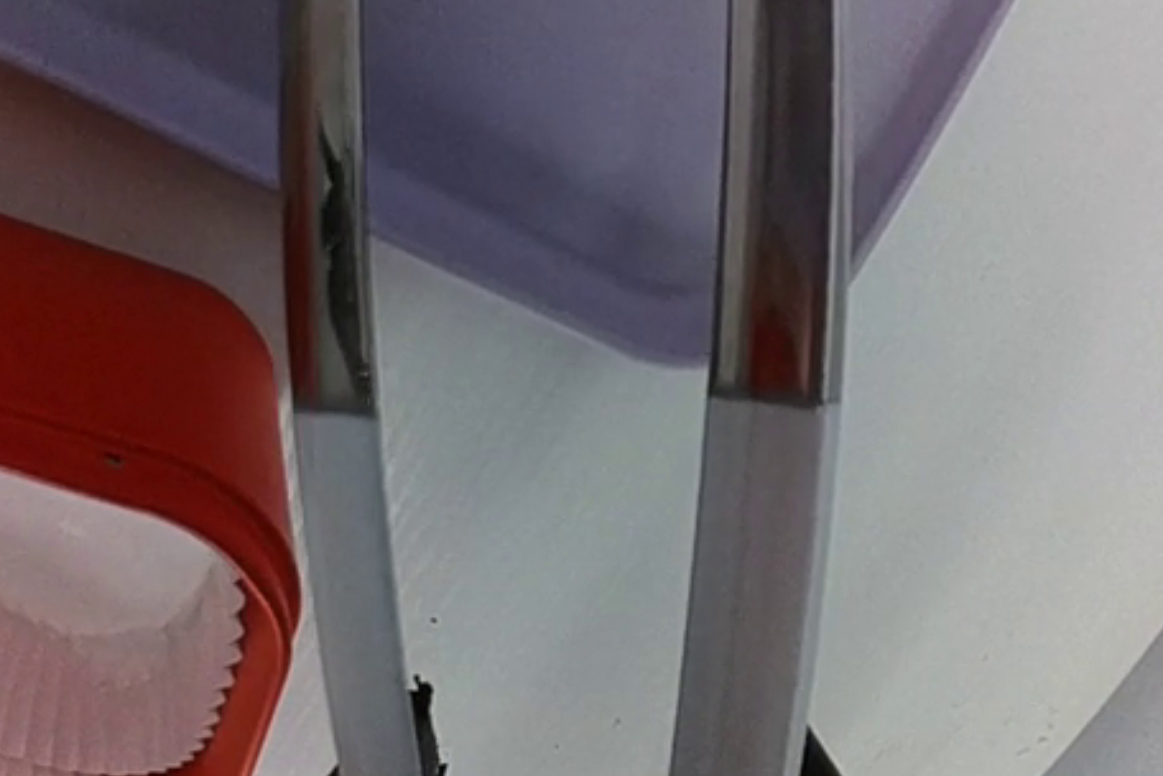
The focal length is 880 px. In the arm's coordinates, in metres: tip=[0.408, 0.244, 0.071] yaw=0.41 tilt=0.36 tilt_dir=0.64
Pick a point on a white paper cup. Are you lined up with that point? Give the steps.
White paper cup: at (65, 626)
Spot straight below the gripper: (435, 434)
Gap right in the picture ≈ -0.077 m
Gap up in the picture ≈ -0.025 m
Picture right, in the arm's axes = (cos(yaw), sin(yaw)) = (cos(0.41), sin(0.41)) = (0.917, 0.399)
Picture up, in the arm's axes = (-sin(yaw), cos(yaw)) = (-0.399, 0.917)
Move = gap right × picture right + gap up × picture up = -0.077 × (0.917, 0.399) + (-0.025) × (-0.399, 0.917) = (-0.061, -0.054) m
Goal = tip + move = (0.408, 0.244) + (-0.061, -0.054) = (0.347, 0.190) m
Length of the move = √((-0.061)² + (-0.054)²) = 0.081 m
Lined up (within 0.02 m)? 0.081 ≥ 0.02, so no
